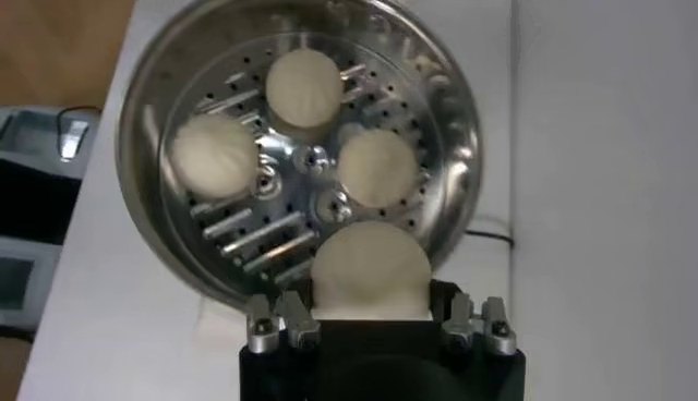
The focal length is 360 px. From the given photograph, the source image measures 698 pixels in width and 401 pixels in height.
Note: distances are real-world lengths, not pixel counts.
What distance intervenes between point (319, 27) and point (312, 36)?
0.042 feet

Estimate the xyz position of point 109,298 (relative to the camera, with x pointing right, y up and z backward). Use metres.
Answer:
(-0.302, -0.119, -0.439)

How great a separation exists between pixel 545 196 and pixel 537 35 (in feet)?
0.880

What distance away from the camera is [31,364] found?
413 millimetres

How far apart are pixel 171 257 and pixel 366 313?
0.147 metres

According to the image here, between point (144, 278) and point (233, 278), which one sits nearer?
point (233, 278)

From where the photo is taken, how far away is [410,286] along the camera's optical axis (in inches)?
8.85

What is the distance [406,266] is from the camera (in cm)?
22.7

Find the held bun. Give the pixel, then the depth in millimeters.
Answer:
(369, 272), 225 millimeters

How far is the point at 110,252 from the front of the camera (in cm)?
45.1

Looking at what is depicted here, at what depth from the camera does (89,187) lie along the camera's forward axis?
46.4 centimetres

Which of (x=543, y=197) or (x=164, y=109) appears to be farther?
(x=543, y=197)

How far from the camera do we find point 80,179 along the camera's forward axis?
3.114ft

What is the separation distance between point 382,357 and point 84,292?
45.6 cm

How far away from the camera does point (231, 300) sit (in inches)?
10.16

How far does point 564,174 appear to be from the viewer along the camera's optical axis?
0.464 meters

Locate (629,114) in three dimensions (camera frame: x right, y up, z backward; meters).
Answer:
(0.319, 0.101, -0.408)
